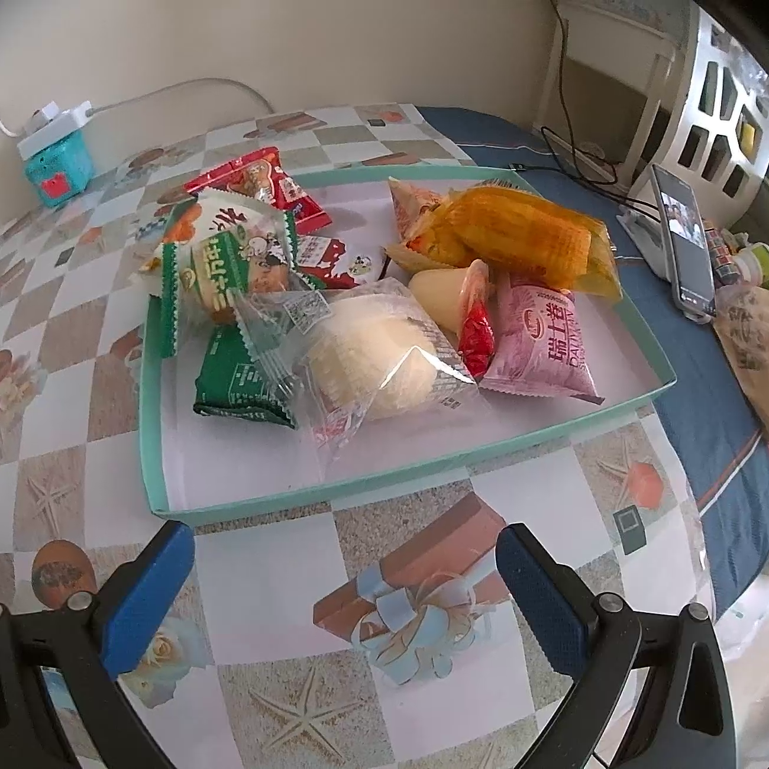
Q1. If a scanner read this picture from top to bottom, which of the red pack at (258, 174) or the round pastry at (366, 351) would get scanned first? Format: JSON
A1. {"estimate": "the red pack"}

Q2. If an ultrasonic sensor beside the lens pinged both, which echo would return first: the round pastry or the red pack? Format: JSON
A2. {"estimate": "the round pastry"}

Q3. In a y-up frame laid over the photo, is the y component of the offset vector from the round pastry toward the red pack positive or negative? Format: JSON
A3. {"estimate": "positive"}

